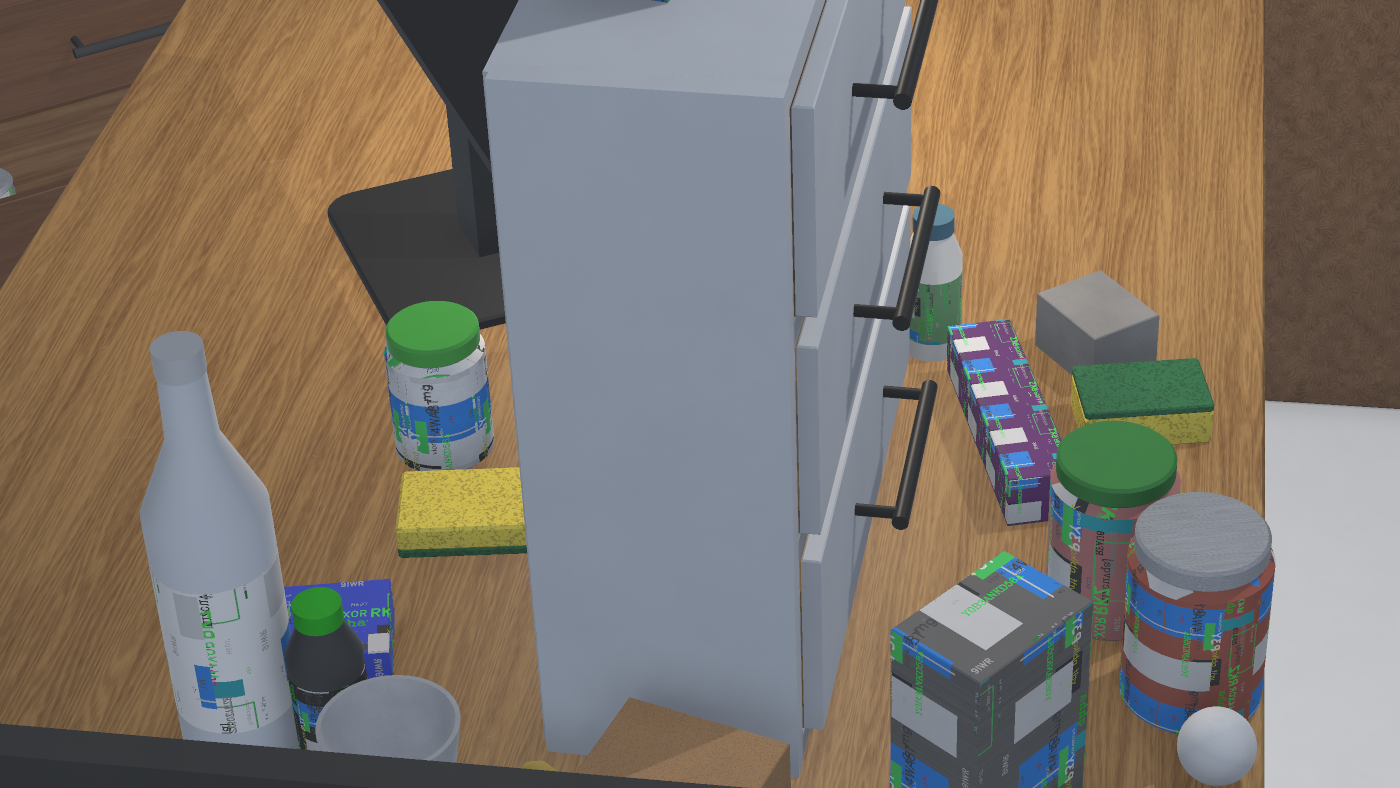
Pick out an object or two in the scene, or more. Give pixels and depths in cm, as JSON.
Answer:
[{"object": "jar", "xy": [1196, 609], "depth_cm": 168.6}, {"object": "ball", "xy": [1217, 746], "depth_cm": 168.7}]

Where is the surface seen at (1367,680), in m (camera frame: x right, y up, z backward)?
(0.665, -0.285, -2.829)

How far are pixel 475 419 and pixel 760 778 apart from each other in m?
0.429

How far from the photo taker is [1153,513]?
5.650ft

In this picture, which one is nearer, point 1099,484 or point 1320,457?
point 1099,484

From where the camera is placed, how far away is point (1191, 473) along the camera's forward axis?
196.6 cm

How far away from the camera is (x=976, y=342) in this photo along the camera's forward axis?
2.034 m

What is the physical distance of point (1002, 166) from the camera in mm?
2303

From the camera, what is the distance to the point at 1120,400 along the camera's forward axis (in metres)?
1.982

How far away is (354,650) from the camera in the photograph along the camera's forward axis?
170.8 cm

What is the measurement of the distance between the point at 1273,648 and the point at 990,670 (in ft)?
4.461

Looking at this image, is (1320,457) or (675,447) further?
(1320,457)

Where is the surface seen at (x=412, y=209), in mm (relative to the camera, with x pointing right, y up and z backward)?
(-229, 147, -2265)

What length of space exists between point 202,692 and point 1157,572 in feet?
1.893

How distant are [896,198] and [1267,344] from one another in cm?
144.1

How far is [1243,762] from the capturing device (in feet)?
5.549

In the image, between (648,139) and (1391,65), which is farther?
(1391,65)

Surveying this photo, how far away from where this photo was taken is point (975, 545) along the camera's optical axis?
1.911 metres
